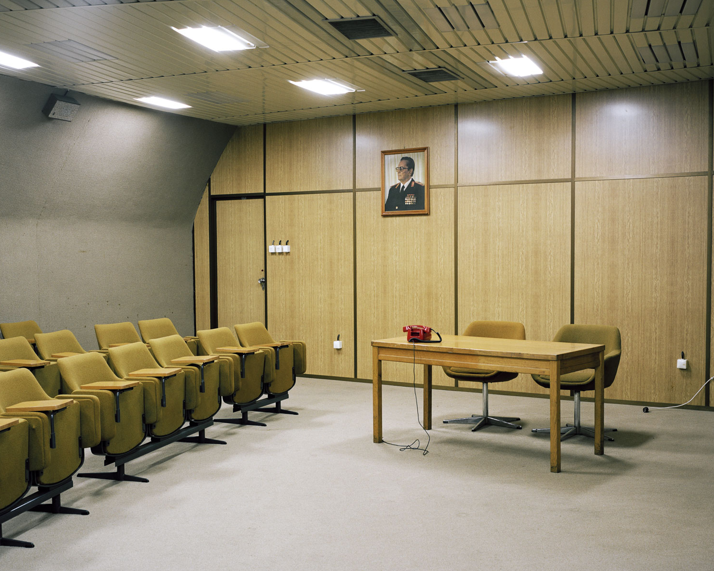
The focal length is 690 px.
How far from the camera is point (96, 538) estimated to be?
149 inches

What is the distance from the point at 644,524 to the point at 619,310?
3819 millimetres

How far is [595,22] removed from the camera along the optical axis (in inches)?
205

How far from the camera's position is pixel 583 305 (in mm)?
7595

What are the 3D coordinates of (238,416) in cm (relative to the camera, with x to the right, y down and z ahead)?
(-120, 132, 691)

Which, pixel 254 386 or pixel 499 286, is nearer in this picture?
pixel 254 386

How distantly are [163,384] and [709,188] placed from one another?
563cm

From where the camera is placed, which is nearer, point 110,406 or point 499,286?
point 110,406

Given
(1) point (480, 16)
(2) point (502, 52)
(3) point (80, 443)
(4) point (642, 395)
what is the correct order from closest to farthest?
1. (3) point (80, 443)
2. (1) point (480, 16)
3. (2) point (502, 52)
4. (4) point (642, 395)

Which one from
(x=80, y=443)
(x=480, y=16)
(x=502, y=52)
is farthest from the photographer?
(x=502, y=52)

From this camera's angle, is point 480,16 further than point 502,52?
No

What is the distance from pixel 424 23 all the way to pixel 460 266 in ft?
11.5

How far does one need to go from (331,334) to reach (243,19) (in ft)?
15.8

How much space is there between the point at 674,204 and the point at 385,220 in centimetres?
331

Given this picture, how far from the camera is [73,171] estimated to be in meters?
7.86

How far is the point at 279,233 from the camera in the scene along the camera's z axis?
9.46m

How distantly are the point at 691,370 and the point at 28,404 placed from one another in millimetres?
6207

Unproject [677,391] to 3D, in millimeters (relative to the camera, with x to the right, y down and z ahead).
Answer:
(3339, 1109, 7179)

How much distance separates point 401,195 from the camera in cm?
859

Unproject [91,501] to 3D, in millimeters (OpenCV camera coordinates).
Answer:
(-1699, 1381, 4380)

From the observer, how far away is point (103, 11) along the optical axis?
4876 mm

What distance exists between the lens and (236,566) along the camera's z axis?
135 inches

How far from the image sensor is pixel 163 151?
8875 mm
